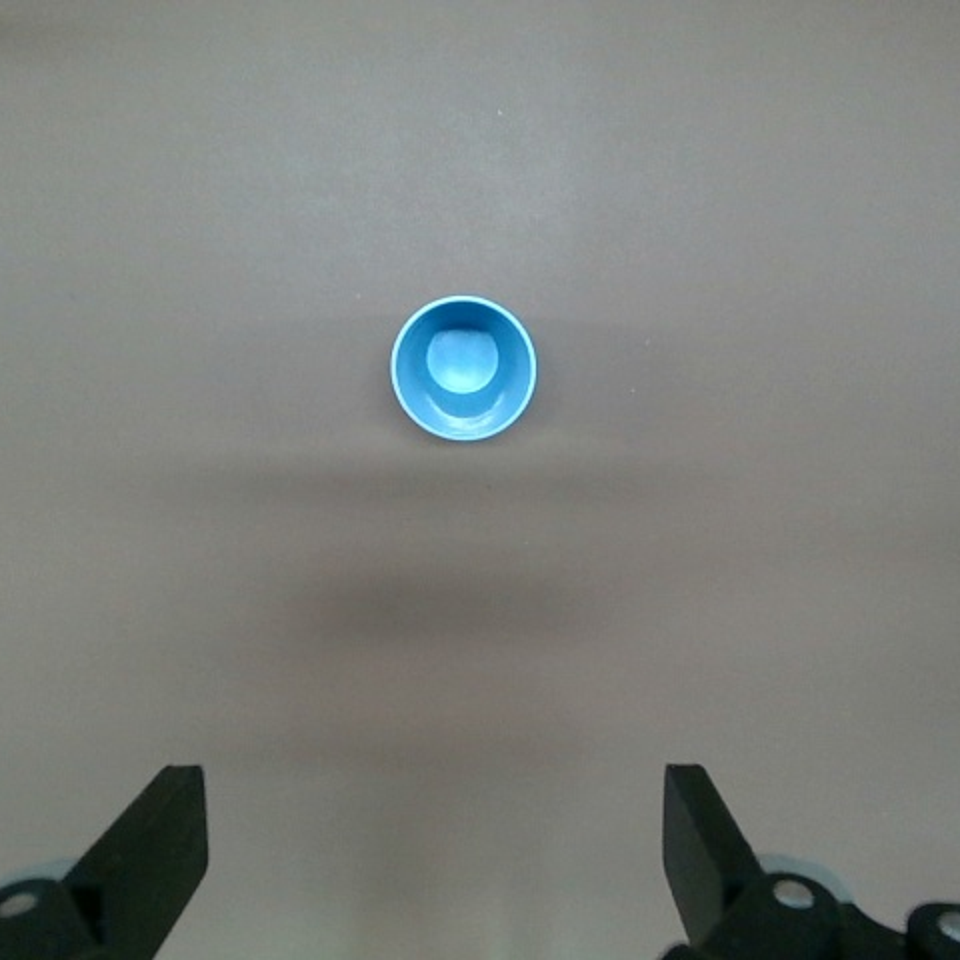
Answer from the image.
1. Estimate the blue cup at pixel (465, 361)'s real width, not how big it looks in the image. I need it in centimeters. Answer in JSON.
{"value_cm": 8.9}
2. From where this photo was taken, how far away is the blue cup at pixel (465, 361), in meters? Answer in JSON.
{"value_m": 0.511}
